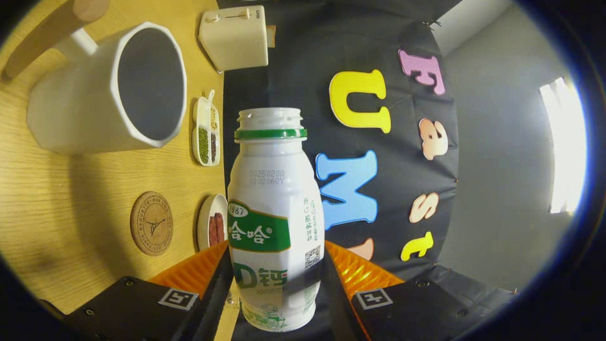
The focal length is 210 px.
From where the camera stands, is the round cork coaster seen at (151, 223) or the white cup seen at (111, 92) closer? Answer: the white cup
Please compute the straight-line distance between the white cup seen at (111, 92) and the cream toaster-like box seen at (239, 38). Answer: 54.0 centimetres
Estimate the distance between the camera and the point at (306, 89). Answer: 91.9 centimetres
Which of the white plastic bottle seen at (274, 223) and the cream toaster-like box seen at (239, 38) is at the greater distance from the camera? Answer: the cream toaster-like box
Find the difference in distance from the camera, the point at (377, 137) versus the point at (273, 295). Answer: 88.5 centimetres
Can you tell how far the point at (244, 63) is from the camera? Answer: 60.4 centimetres
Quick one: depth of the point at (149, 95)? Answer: 11.7 centimetres
